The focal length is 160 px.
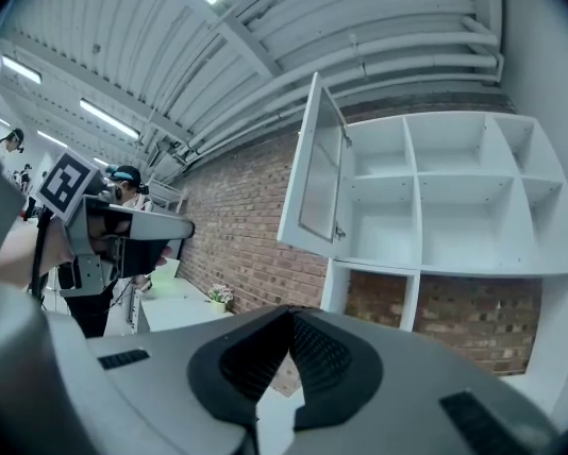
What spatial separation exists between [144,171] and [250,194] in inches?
163.88

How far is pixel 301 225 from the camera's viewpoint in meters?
0.381

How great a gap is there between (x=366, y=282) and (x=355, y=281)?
0.054m

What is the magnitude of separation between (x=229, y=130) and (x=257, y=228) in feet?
4.097

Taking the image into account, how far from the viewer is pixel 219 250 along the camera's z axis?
4.843ft

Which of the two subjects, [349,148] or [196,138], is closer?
[349,148]

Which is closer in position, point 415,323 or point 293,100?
point 415,323

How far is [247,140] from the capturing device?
1.846 metres

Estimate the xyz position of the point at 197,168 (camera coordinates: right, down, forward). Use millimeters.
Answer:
(-1582, -1073, 2637)

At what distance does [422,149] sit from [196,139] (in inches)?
94.66

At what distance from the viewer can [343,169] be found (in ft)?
2.009

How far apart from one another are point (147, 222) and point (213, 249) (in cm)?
153.4

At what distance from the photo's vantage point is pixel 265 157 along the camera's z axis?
1.490 meters

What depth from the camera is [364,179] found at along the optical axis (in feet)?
1.851

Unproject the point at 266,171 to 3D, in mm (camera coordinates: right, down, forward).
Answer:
(-162, -509, 1414)

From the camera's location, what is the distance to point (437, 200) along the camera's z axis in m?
0.530

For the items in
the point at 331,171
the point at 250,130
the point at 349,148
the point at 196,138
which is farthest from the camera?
the point at 196,138

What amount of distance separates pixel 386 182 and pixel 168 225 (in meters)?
0.670

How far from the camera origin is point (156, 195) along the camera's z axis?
2.478m

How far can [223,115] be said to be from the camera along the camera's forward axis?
1.421 m

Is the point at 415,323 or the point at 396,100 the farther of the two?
the point at 396,100

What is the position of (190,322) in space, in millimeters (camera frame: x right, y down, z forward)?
(-530, 538, 762)

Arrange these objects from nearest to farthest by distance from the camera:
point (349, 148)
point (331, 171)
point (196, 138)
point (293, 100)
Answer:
point (331, 171)
point (349, 148)
point (293, 100)
point (196, 138)
